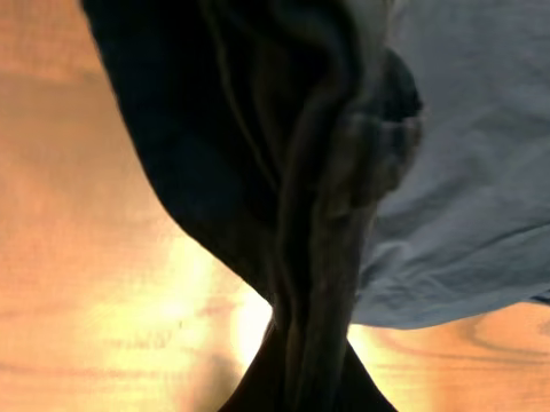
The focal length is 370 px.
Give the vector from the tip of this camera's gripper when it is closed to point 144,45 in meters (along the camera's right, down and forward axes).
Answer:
(-0.099, -0.148, 0.176)

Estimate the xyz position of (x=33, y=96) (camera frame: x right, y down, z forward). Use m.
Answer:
(-0.172, -0.079, 0.281)

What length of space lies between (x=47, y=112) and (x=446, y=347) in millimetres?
413

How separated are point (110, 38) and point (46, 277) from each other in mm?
197

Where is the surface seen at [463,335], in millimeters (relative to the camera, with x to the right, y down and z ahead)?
(195, 134, 367)

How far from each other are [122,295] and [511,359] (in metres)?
0.401

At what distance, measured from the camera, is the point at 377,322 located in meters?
0.352

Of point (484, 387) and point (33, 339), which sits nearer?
point (33, 339)

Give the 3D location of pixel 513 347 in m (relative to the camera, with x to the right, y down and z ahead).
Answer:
(0.257, 0.152, 0.376)

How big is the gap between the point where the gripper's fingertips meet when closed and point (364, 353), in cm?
30.3

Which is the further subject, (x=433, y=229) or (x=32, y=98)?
(x=433, y=229)

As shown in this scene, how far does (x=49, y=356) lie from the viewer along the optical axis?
33.9cm

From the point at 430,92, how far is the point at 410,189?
84 millimetres

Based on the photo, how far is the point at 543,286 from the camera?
35.0cm

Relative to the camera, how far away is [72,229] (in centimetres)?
30.9

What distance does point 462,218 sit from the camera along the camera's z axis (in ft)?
1.086

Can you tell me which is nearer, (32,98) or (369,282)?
(32,98)

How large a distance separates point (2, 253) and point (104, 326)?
98 mm

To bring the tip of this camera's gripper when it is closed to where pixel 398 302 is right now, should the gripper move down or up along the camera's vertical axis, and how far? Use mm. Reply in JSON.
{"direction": "down", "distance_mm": 59}

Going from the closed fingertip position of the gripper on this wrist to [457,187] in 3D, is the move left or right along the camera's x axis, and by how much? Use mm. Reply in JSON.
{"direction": "right", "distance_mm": 159}

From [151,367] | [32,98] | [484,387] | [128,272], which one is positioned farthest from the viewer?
[484,387]

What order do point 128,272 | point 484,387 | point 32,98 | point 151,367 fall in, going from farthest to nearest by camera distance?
point 484,387
point 151,367
point 128,272
point 32,98

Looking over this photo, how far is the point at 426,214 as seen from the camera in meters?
0.327

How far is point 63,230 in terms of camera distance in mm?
309

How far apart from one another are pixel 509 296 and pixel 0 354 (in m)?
0.470

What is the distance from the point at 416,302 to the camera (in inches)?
13.74

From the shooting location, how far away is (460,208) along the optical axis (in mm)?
329
